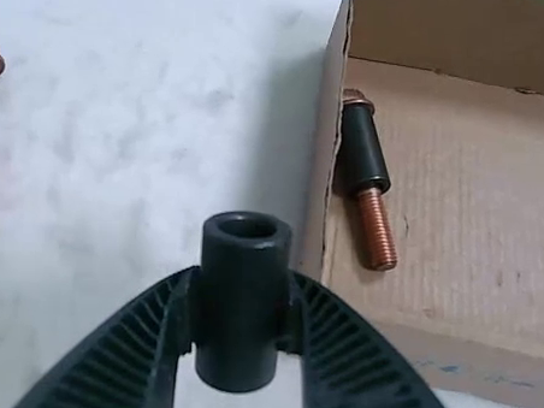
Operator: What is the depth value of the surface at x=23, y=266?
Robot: The depth is 19.3 cm.
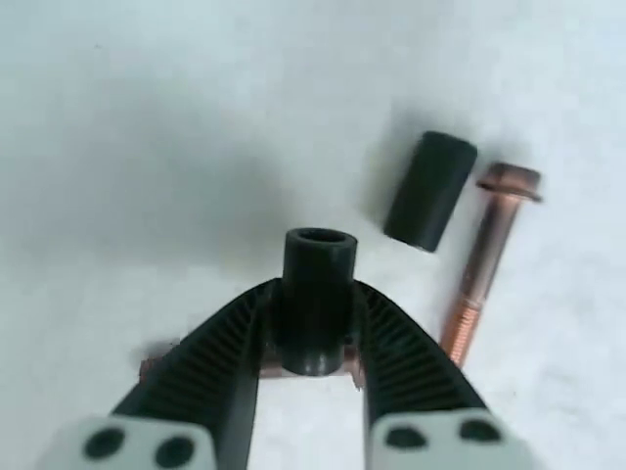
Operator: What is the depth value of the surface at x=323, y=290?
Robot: The depth is 11.5 cm.
